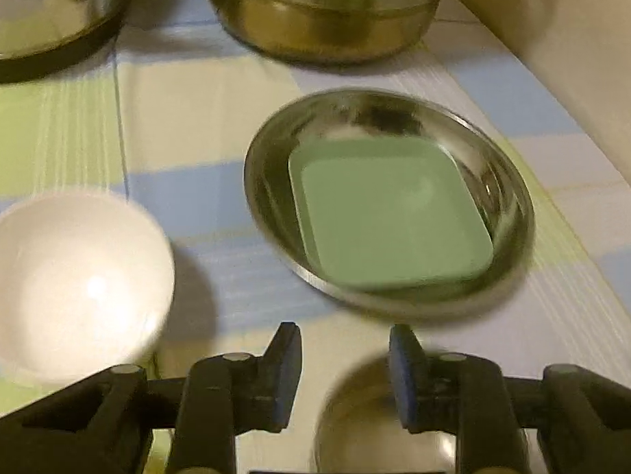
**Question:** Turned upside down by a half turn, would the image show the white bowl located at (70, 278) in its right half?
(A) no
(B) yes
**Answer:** B

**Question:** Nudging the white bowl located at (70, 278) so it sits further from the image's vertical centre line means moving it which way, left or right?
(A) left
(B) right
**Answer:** A

